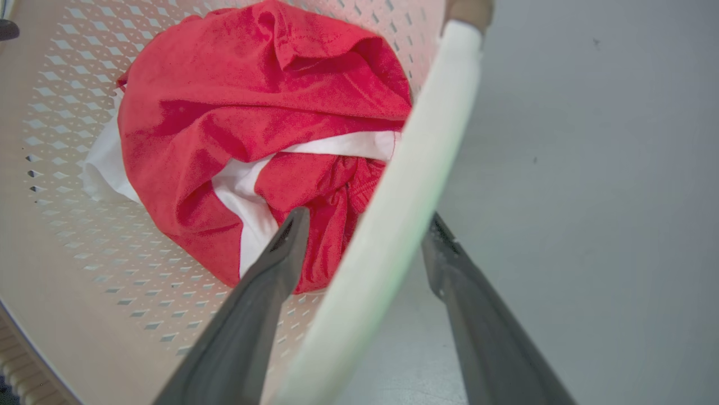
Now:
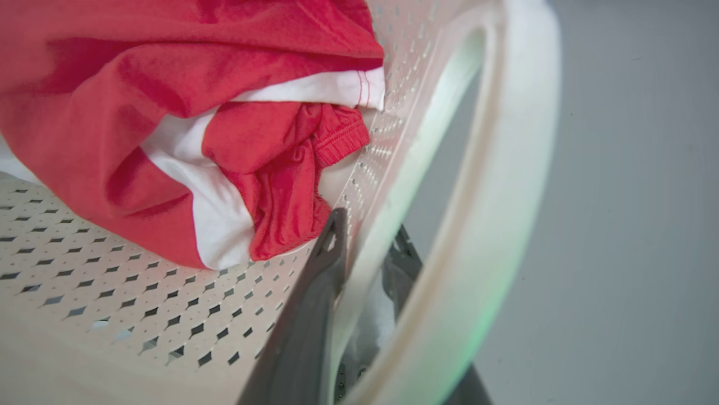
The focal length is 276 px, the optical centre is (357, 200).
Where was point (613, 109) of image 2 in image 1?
out of view
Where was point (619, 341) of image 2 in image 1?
out of view
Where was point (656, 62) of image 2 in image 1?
out of view
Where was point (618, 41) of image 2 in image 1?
out of view
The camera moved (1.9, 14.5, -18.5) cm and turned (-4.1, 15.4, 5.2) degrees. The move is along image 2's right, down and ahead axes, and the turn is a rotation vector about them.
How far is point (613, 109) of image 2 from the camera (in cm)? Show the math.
Match in image 1: out of view, so can't triangulate
Depth ≈ 37.2 cm
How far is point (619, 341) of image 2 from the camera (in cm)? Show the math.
Match in image 1: out of view, so can't triangulate
Depth ≈ 34.9 cm
